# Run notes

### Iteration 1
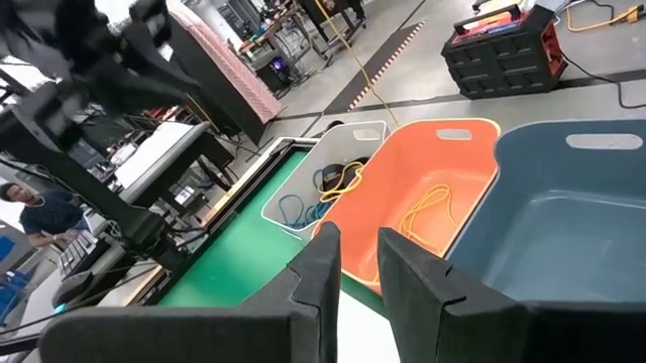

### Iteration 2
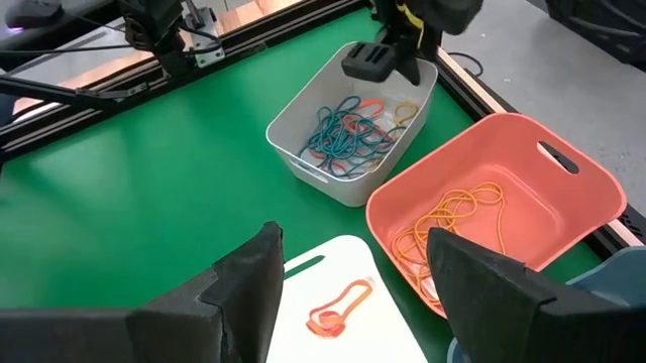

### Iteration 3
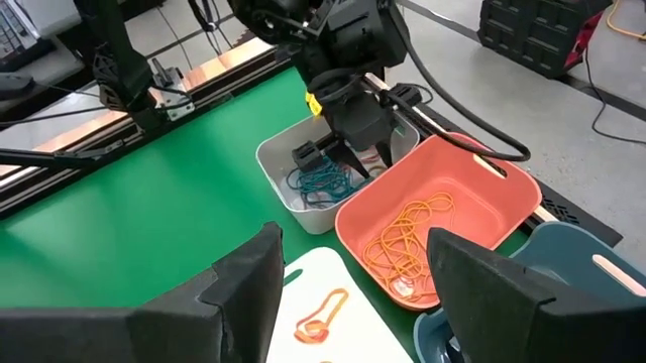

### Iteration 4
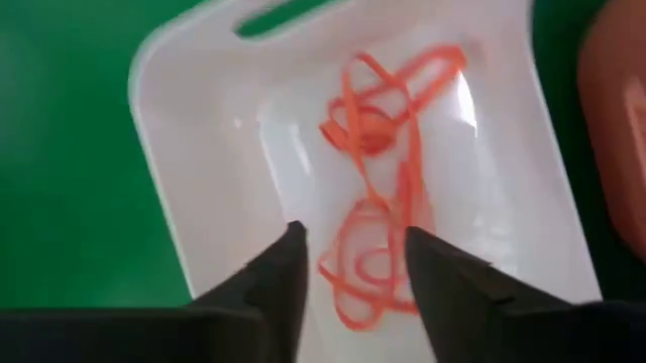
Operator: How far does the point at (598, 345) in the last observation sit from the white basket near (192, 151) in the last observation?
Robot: Approx. 143 millimetres
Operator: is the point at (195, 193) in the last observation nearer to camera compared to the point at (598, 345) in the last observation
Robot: No
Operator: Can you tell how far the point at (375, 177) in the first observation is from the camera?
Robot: Approx. 410 millimetres
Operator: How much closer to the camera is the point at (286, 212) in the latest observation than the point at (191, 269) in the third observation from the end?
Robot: 212 millimetres
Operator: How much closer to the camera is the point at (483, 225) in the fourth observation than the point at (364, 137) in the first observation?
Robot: 356 millimetres
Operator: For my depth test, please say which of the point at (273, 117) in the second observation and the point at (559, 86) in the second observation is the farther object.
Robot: The point at (559, 86) in the second observation
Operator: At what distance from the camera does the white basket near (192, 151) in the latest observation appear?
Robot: Approx. 143 millimetres
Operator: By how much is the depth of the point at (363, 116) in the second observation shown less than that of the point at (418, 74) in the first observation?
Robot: 2302 millimetres
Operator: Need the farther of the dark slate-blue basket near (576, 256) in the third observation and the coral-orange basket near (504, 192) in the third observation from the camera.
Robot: The coral-orange basket
